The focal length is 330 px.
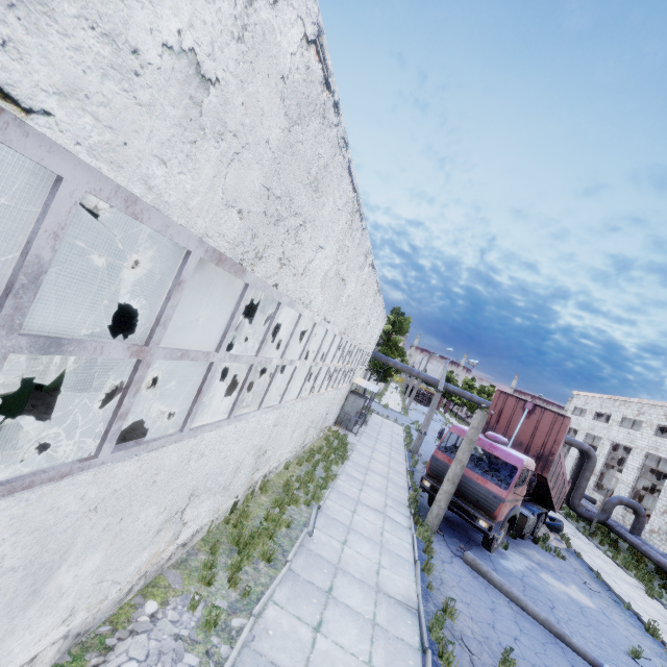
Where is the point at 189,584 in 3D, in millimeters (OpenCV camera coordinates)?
(-2473, 4295, 5715)

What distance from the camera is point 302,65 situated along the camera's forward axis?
370cm

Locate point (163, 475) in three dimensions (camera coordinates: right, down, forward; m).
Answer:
(-2.29, 1.91, 4.48)

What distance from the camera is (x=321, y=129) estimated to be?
4.66m

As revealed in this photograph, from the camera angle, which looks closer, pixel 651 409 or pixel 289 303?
pixel 289 303

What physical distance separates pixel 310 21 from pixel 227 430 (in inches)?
227

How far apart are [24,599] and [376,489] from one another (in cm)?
1211

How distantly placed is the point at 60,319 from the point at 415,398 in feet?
234

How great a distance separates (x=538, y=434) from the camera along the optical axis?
563 inches

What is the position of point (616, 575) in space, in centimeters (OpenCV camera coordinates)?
(1363, 1167, 1606)

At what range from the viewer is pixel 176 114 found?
8.33ft

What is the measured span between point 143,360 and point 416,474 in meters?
17.7

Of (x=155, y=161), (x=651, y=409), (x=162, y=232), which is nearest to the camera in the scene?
(x=155, y=161)

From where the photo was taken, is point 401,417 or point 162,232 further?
point 401,417

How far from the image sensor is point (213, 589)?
5816 mm

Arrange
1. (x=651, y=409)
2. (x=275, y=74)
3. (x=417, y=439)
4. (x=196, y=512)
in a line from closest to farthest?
1. (x=275, y=74)
2. (x=196, y=512)
3. (x=417, y=439)
4. (x=651, y=409)

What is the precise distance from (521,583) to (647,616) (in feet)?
22.1

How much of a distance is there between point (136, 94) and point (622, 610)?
1984 centimetres

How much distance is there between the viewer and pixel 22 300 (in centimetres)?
212

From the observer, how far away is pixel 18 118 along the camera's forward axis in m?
1.75

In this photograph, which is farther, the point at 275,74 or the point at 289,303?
the point at 289,303

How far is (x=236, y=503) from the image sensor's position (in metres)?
7.97

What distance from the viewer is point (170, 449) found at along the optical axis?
14.4 feet
